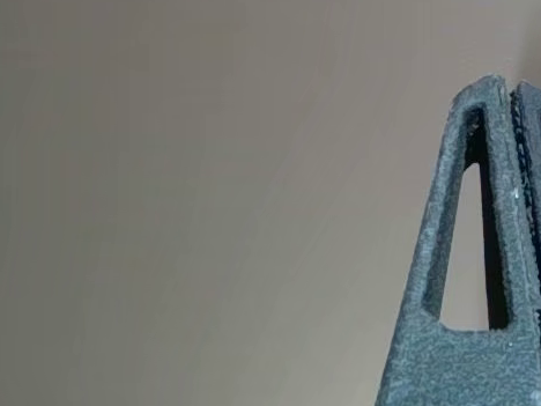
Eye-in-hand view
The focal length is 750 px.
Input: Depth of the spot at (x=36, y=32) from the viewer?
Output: 48.9 cm
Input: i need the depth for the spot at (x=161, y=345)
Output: 71.9 cm
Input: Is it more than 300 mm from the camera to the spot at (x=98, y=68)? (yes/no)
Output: yes
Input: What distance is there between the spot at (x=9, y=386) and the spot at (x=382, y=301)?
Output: 36.2 cm
